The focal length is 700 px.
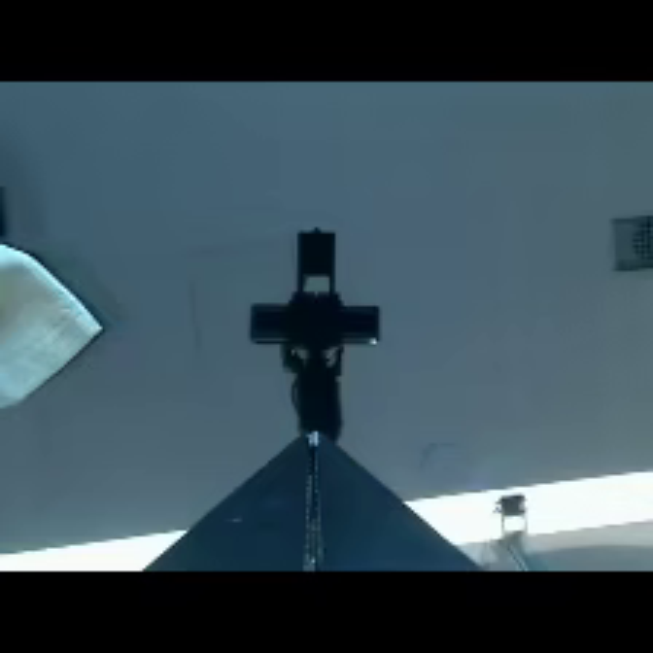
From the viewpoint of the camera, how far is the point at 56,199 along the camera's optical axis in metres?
0.419

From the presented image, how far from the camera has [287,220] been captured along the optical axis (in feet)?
1.361

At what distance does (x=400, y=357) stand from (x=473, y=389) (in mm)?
48

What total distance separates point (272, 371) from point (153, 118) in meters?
0.166

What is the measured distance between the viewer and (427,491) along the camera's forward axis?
430mm

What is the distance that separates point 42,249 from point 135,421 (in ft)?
0.389

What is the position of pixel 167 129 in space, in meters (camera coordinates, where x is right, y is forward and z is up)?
(-0.080, 0.412, 0.123)

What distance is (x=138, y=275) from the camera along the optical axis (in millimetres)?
422

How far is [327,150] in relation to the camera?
0.409 meters

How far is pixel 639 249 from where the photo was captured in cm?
40.7

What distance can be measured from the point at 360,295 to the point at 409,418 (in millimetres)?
80

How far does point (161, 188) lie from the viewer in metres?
0.415

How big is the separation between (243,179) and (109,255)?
0.304 feet

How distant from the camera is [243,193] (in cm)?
41.4

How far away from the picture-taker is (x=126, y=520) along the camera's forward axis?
0.440m

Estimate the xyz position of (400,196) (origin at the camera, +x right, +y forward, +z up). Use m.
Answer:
(0.057, 0.410, 0.083)

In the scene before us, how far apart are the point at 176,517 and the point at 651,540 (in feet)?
0.962

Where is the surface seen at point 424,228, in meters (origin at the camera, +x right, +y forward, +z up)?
(0.070, 0.412, 0.064)
